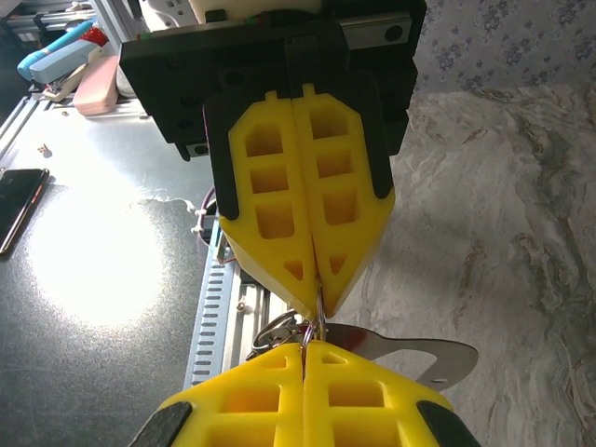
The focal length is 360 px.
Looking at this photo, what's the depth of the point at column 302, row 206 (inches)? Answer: 4.0 inches
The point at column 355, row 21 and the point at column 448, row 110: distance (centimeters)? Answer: 54.5 centimeters
